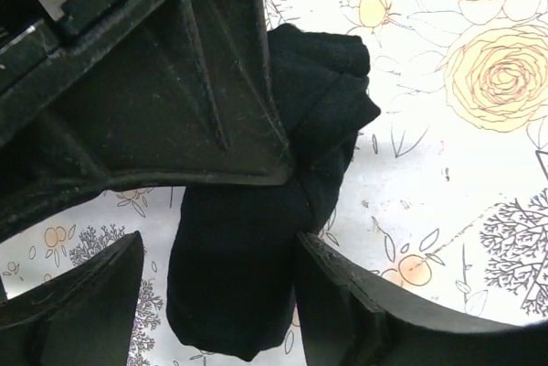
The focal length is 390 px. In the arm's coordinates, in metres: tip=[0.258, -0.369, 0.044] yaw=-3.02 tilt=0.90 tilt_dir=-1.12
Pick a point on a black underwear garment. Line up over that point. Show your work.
Black underwear garment: pixel (243, 265)
Spot straight below the gripper: (218, 242)
Error right in the image ~ 0.014 m
Error up in the image ~ -0.006 m
Image right, in the arm's axes = (cos(yaw), sin(yaw)) = (cos(-3.02), sin(-3.02)) = (-0.993, -0.121)
Image up, in the arm's axes = (-sin(yaw), cos(yaw)) = (0.121, -0.993)
Move = error right * image right + error up * image up = 0.014 * (-0.993, -0.121) + (-0.006) * (0.121, -0.993) = (-0.015, 0.004) m
New position = tip + move = (0.258, -0.369) + (-0.015, 0.004) = (0.243, -0.365) m
Distance to move = sqrt((-0.015)**2 + 0.004**2) = 0.016 m
Lined up before the move (within 0.02 m)? 0.016 < 0.02, so yes
